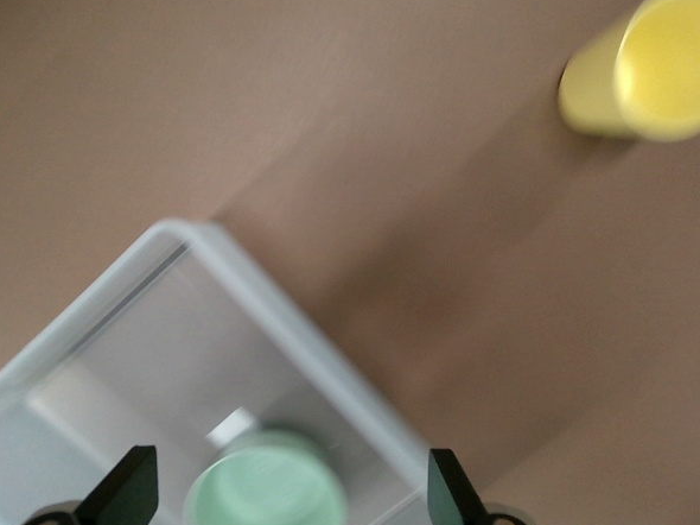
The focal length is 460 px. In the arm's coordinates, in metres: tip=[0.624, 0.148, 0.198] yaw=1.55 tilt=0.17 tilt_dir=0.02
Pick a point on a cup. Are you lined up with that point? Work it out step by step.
Cup: pixel (611, 80)
Where the gripper would land: (308, 293)
Gap right in the picture ≈ 0.184 m
Gap up in the picture ≈ 0.144 m
Picture right, in the arm's axes = (cos(yaw), sin(yaw)) = (cos(1.55), sin(1.55)) = (0.021, 1.000)
Picture up, in the arm's axes = (-sin(yaw), cos(yaw)) = (-1.000, 0.021)
Move = gap right × picture right + gap up × picture up = 0.184 × (0.021, 1.000) + 0.144 × (-1.000, 0.021) = (-0.140, 0.187) m
Goal = tip + move = (0.624, 0.148) + (-0.140, 0.187) = (0.484, 0.335) m
Length of the move = √((-0.140)² + 0.187²) = 0.234 m
Lined up (within 0.02 m)? 0.234 ≥ 0.02, so no
